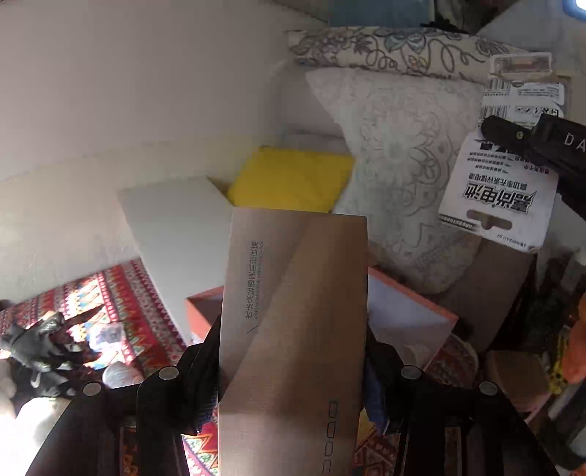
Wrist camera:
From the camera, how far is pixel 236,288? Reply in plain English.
From the viewpoint of this photo, pixel 236,288 is 9.2 centimeters away.
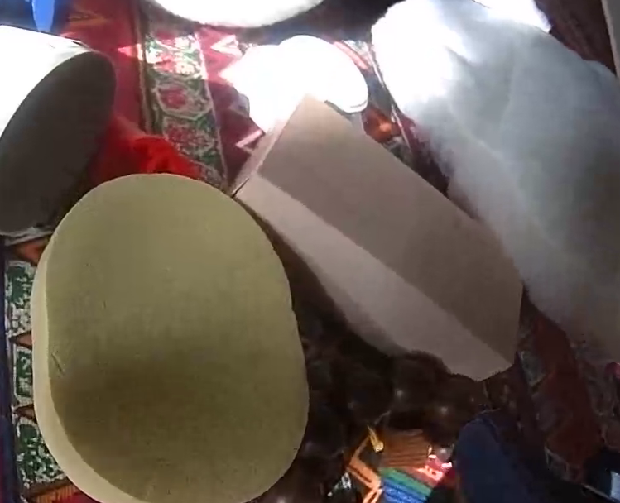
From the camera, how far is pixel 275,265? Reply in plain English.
From the viewpoint of this photo, pixel 275,265 is 14.4 centimeters away.
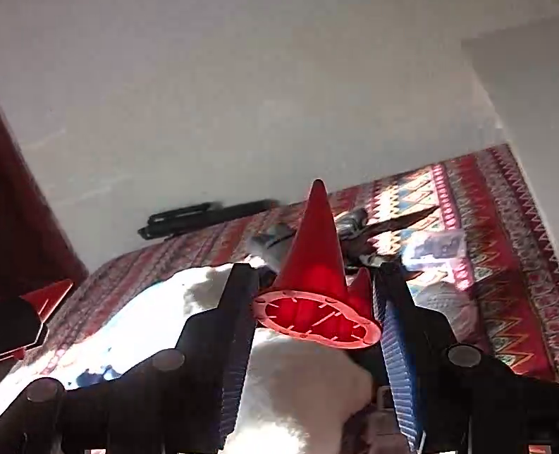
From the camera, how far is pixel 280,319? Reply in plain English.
From the viewpoint of this photo, pixel 280,319 is 10.9 centimeters away.
